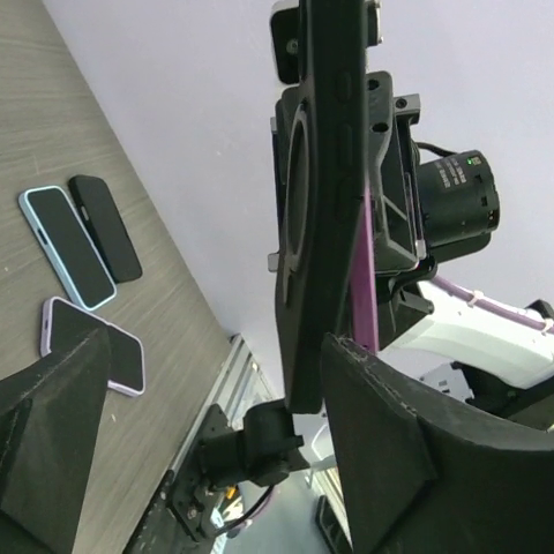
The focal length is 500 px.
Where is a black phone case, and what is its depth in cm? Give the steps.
Location: (94, 201)
Edge pixels: (82, 175), (129, 280)
Apparent span = sqrt((129 - 82)^2 + (280 - 175)^2) = 115 px
Real span ≈ 15.2 cm
Depth = focal length * real span / apparent span = 500 * 15.2 / 115 = 66.1 cm
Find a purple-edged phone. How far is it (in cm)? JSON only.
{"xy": [67, 320], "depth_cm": 52.8}
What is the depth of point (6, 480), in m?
0.078
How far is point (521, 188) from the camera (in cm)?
72.7
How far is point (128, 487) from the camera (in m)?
0.523
